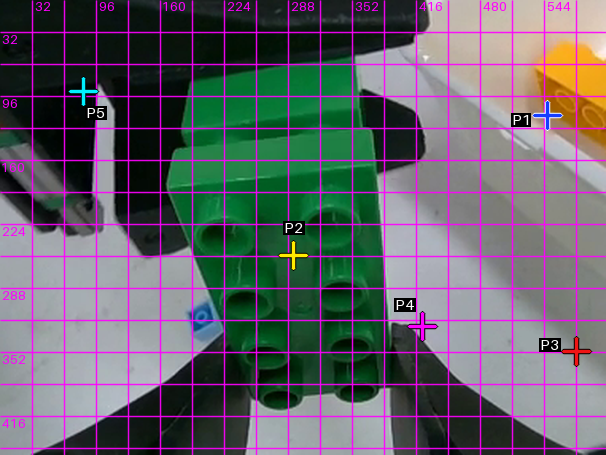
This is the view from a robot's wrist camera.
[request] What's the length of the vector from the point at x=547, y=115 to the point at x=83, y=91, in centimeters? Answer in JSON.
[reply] {"result_cm": 22.2}
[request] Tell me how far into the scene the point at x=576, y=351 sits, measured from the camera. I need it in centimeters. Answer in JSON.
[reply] {"result_cm": 24.8}
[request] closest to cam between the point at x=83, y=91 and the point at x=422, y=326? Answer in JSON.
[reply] {"result": "point at x=83, y=91"}
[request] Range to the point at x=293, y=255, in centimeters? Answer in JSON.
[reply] {"result_cm": 10.5}
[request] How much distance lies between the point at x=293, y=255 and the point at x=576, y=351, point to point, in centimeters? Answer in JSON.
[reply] {"result_cm": 18.8}
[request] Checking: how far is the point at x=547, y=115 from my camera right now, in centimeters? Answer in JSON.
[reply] {"result_cm": 30.0}
